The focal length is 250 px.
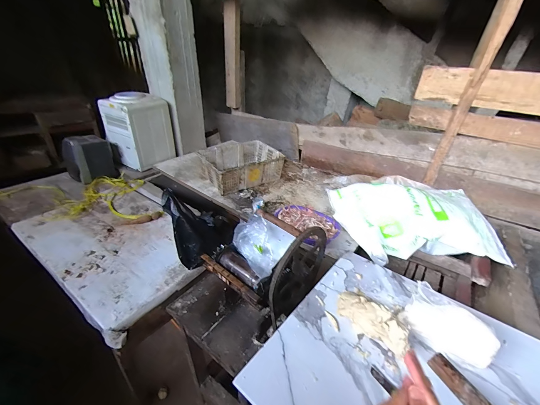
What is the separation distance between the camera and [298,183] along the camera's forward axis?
1628 mm

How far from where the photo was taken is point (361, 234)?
1.156m

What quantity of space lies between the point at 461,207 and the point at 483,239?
147mm

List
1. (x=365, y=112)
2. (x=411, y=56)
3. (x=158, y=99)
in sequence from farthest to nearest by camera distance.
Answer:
(x=365, y=112) → (x=411, y=56) → (x=158, y=99)

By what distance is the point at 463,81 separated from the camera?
4.087ft

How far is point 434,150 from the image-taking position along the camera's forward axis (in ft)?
4.687

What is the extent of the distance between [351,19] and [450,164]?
5.504ft

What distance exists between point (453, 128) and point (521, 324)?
949 mm

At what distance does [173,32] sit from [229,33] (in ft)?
1.444

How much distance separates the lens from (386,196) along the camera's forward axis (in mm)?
1165

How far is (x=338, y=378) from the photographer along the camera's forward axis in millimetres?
492

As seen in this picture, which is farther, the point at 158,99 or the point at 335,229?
the point at 158,99

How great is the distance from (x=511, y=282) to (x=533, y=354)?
0.606m

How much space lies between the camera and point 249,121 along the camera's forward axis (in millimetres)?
2070

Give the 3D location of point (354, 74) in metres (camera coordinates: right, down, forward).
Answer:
(0.825, -1.250, 2.478)

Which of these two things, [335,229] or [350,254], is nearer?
[350,254]

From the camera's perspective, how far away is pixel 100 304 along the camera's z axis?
87.0 centimetres

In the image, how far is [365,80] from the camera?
245.0 cm

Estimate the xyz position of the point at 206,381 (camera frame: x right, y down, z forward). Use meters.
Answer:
(-0.263, 0.750, 1.062)

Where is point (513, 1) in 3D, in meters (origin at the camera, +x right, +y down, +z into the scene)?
(0.969, -0.803, 1.013)

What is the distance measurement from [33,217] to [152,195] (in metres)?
0.577

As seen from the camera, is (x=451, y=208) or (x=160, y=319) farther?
(x=451, y=208)

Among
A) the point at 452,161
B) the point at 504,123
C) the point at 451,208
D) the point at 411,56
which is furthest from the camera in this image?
the point at 411,56
